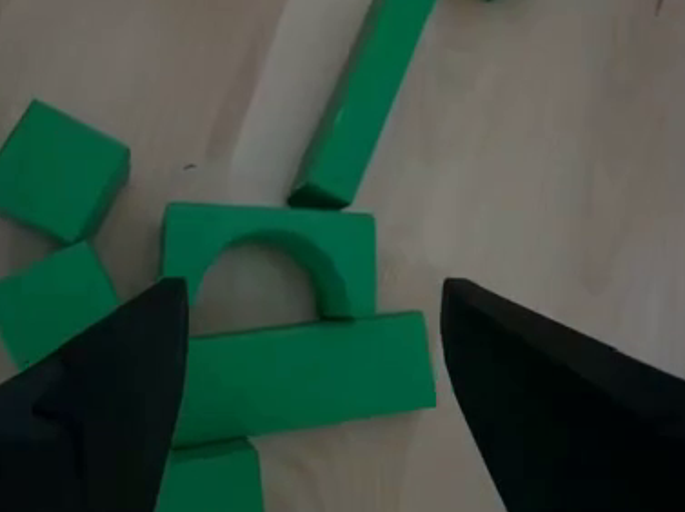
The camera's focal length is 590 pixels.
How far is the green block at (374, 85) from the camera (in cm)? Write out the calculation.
True size: about 1.8 cm
Edges: (343, 72), (395, 94)
Size in the image = sqrt((395 - 343)^2 + (94 - 72)^2) = 56 px
Distance from the camera = focal length * true size / size in the image = 590 * 1.8 / 56 = 19.0 cm
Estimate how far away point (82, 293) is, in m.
0.146
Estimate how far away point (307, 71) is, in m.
0.207
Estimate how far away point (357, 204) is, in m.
0.200
